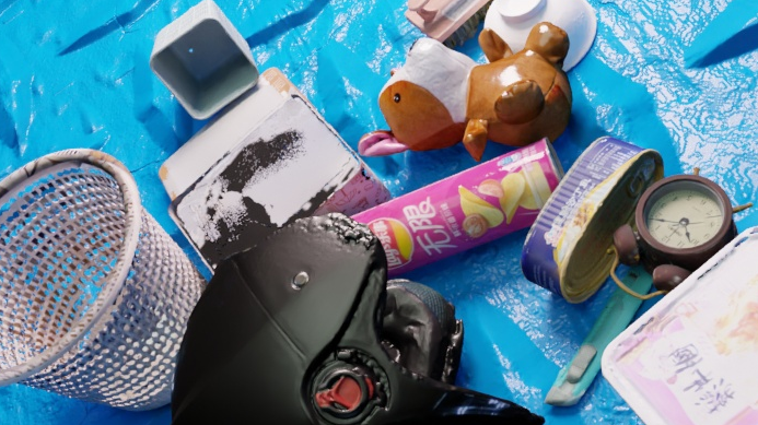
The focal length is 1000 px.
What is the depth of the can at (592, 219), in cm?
83.9
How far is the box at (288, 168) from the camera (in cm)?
101.8
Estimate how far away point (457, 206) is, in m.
0.862
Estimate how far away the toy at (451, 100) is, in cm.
93.7
